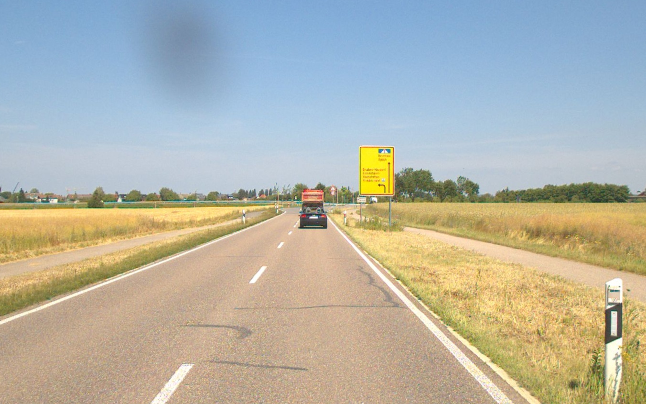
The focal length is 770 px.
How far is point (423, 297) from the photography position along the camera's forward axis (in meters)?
13.0

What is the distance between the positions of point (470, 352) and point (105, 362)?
3.76m

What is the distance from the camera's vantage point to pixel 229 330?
31.2ft

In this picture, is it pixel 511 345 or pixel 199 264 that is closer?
pixel 511 345

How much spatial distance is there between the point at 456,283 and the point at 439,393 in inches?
365

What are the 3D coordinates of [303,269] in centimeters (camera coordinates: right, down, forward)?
(-48, 154, 1838)

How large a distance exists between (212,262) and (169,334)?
11.8 m

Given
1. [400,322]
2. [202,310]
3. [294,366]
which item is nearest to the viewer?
[294,366]

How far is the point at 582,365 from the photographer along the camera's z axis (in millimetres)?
7174

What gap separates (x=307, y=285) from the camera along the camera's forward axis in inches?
578

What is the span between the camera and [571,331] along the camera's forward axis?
9.61 meters

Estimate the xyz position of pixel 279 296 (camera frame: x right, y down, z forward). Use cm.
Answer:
(-73, 150, 1284)

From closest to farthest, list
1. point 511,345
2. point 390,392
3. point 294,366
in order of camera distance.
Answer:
1. point 390,392
2. point 294,366
3. point 511,345

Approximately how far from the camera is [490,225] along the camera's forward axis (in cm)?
4750

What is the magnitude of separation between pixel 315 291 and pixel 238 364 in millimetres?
6301

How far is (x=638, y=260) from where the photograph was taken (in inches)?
868

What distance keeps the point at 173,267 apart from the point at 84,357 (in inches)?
456

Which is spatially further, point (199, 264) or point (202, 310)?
point (199, 264)

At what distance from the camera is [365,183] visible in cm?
4935

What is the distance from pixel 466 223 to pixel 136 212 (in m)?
23.7

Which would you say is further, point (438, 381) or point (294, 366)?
point (294, 366)

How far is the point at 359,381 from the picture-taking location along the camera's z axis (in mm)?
6769

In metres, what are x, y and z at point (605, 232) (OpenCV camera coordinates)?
(10.51, 1.06, 28.73)
